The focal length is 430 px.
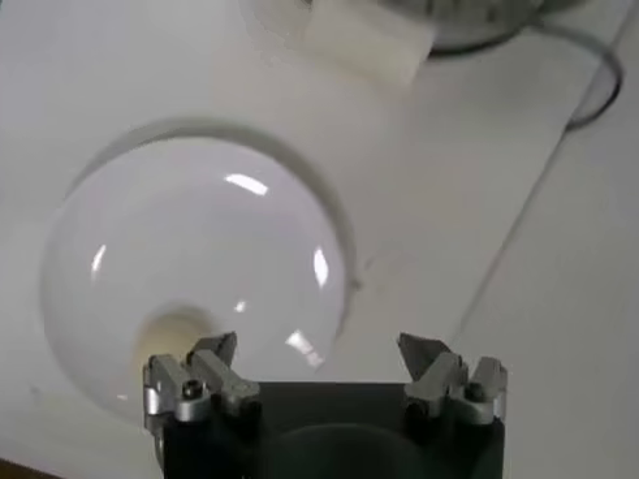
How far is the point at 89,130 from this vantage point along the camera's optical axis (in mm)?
403

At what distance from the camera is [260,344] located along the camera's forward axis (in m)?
0.473

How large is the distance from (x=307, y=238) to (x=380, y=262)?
0.094 metres

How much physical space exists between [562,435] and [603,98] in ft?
1.485

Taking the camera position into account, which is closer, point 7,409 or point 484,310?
point 7,409

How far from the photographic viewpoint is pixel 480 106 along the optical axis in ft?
1.648

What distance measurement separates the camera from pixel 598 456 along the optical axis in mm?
627

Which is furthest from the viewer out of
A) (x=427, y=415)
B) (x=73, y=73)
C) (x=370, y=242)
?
(x=370, y=242)

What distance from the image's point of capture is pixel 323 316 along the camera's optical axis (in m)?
0.479

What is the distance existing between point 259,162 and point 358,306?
0.654 ft

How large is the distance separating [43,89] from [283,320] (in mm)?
332

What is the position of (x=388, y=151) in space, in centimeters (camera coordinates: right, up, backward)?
(7.6, 9.8, -48.2)

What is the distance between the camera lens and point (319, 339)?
0.483m

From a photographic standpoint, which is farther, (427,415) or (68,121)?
(68,121)

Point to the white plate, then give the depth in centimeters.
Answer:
(139, 249), 42.8 centimeters

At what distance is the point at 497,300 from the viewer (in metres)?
0.540

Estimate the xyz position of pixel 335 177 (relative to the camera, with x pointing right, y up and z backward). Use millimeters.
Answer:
(16, 68, -470)

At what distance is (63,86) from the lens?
0.392 meters
